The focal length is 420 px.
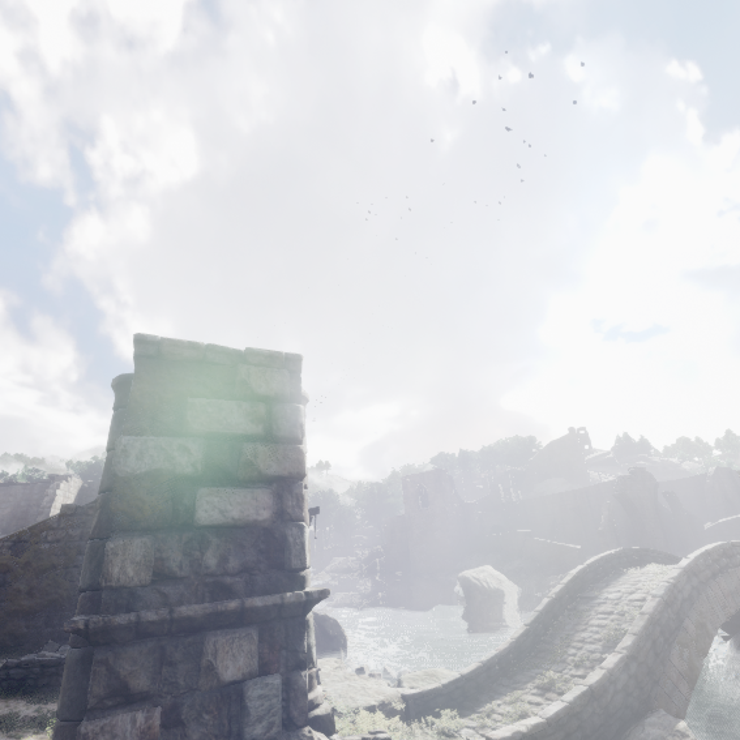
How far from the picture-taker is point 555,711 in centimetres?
861

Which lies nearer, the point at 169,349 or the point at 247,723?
the point at 247,723

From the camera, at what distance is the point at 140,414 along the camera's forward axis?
5.94 m

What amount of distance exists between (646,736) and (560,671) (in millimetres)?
3302

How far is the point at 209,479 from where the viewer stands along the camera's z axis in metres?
5.99

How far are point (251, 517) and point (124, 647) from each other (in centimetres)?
197

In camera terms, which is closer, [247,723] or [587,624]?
[247,723]

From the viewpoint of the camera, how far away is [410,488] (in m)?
52.6

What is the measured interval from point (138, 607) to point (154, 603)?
6.6 inches

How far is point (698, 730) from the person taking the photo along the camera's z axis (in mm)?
11929

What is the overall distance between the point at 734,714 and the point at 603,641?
627 centimetres

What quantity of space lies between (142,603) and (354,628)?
30084mm

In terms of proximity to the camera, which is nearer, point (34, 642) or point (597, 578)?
point (34, 642)

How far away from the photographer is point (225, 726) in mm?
4902

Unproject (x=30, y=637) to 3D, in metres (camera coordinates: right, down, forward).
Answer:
(-10.47, 8.31, 12.80)

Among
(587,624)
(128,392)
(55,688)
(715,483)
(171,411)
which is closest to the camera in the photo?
(171,411)

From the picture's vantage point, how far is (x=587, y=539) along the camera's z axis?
4360 centimetres

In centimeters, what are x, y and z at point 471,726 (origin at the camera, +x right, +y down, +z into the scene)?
(256, 903, 1021)

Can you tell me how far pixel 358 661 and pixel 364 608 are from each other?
78.9ft

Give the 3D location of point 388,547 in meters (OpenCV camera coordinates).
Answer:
(2.38, 23.55, 54.10)

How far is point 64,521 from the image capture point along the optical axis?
14.3 meters

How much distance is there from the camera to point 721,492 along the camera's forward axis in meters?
39.5

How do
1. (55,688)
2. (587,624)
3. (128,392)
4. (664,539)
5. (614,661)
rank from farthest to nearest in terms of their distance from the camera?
(664,539) > (587,624) > (614,661) > (55,688) > (128,392)
